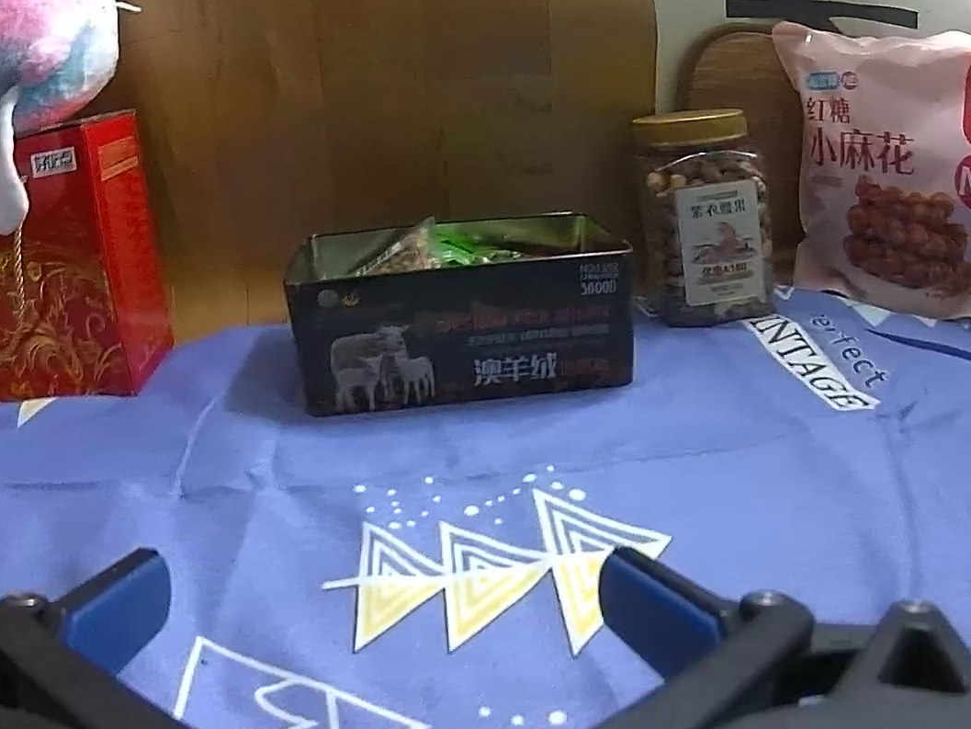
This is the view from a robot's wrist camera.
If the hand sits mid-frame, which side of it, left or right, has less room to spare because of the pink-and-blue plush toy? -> left
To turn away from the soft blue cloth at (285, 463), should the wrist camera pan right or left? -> right
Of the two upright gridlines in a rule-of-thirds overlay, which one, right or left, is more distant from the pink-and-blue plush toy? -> right
